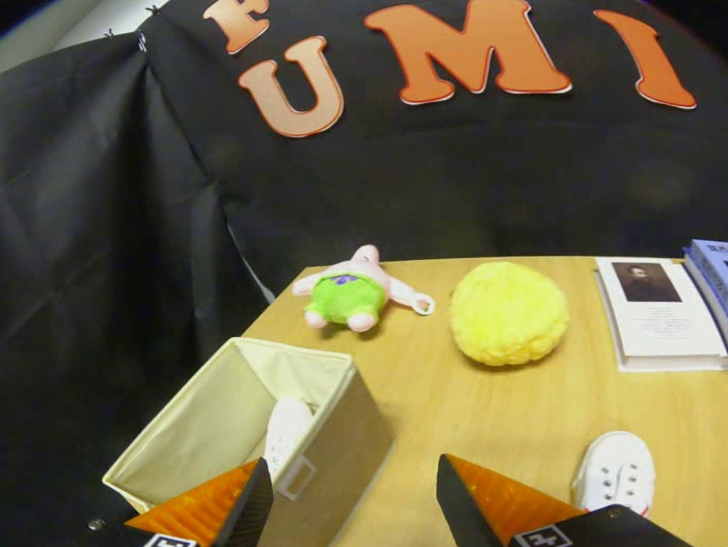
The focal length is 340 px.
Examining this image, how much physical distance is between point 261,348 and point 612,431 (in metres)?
0.42

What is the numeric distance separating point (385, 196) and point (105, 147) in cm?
87.8

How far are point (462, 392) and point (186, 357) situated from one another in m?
0.92

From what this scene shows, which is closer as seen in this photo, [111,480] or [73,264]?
[111,480]

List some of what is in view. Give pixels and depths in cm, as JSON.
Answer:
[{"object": "round wooden table", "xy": [507, 425], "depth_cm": 33.9}, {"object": "yellow fluffy ball", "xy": [508, 313], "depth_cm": 38.2}, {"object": "open beige fabric storage box", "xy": [341, 446], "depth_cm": 26.7}]

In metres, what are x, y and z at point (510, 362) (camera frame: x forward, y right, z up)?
(0.393, 0.188, -0.123)

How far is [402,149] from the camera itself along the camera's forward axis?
75.8 centimetres

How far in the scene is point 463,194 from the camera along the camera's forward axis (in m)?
0.75

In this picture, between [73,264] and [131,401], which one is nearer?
[73,264]

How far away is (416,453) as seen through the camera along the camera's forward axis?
34.2 centimetres

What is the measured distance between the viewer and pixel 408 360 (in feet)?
1.63

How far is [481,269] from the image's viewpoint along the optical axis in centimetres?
49.4

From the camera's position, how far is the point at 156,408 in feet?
2.74

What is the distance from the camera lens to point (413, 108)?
68.2cm

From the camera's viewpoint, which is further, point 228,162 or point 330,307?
point 228,162

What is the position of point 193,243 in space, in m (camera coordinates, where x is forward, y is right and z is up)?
(1.027, -0.555, 0.130)

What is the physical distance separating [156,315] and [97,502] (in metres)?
0.72

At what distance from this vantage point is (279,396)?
41.4cm
